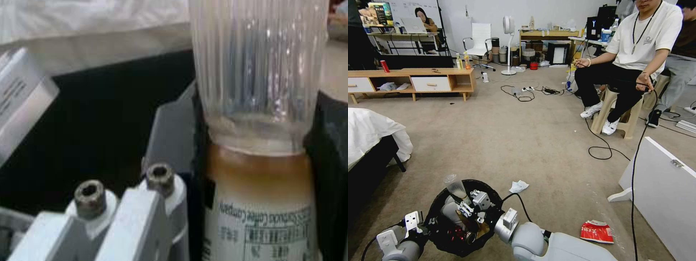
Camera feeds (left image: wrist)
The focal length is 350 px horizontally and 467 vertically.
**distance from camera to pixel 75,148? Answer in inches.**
26.8 in from the camera.

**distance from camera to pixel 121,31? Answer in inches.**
25.6 in from the camera.

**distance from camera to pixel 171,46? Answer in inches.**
28.5 in from the camera.

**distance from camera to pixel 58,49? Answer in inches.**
24.3 in from the camera.

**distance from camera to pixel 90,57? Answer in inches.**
25.6 in from the camera.

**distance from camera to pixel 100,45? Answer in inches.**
25.5 in from the camera.

